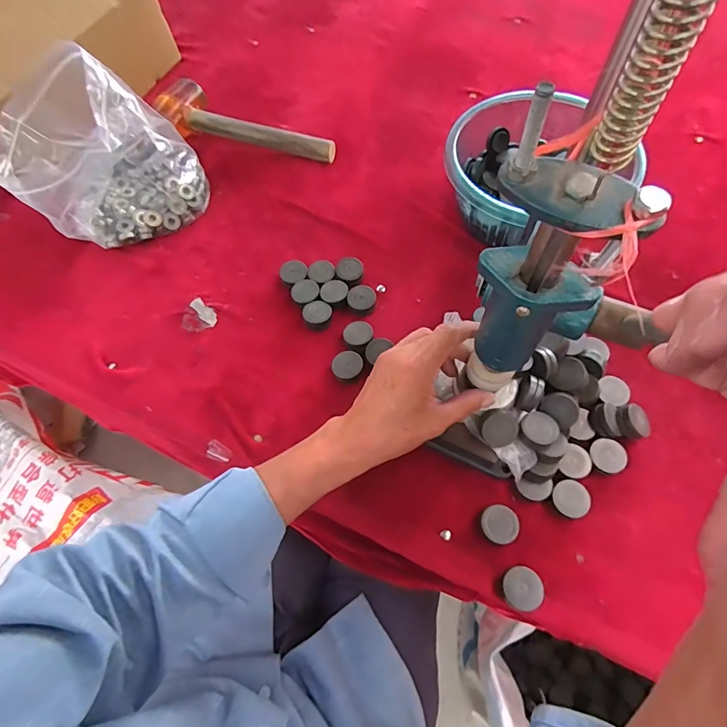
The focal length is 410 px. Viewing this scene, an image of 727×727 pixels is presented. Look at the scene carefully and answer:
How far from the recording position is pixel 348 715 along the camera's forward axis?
1.272 feet

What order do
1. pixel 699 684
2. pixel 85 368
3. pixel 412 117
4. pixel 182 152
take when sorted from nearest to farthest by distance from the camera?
pixel 699 684
pixel 85 368
pixel 182 152
pixel 412 117

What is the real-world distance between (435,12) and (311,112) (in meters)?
0.350

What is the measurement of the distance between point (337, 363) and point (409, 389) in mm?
138

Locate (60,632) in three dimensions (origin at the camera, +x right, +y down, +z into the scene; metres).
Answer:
(-0.186, 0.165, 0.253)

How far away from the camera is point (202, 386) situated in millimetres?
454

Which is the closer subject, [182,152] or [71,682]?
[71,682]

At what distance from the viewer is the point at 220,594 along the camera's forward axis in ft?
1.047

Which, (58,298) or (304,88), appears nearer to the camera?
(58,298)

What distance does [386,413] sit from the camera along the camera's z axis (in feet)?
1.084

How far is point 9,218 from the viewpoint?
59.7 centimetres

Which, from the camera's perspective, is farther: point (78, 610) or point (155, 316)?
point (155, 316)

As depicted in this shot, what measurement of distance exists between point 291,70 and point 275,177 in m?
0.305

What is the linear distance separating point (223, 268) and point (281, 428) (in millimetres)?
220

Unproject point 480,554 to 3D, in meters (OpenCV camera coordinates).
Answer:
(0.104, 0.170, 0.368)

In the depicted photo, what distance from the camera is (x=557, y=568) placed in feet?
1.195

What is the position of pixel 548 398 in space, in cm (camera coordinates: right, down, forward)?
(17.3, 3.3, 38.7)

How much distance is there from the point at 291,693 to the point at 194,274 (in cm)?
46.0

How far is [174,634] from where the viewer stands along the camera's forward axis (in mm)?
303

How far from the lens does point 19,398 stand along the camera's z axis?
3.505 ft

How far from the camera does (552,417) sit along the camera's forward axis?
382 mm

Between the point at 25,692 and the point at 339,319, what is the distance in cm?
37.4

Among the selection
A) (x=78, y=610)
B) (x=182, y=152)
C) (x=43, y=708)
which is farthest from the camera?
(x=182, y=152)
